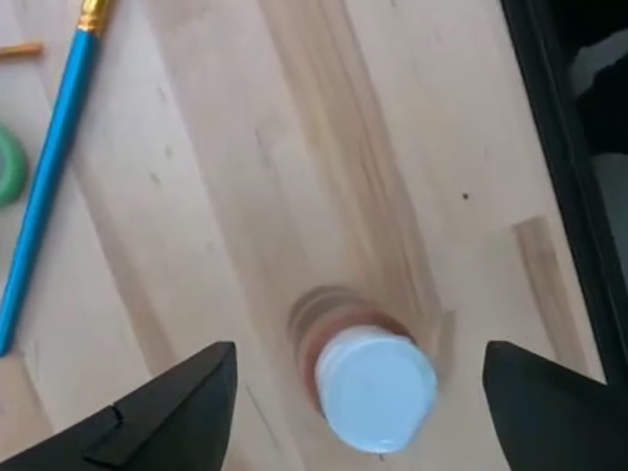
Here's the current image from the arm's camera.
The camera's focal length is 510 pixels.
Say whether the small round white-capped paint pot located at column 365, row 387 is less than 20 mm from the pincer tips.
Yes
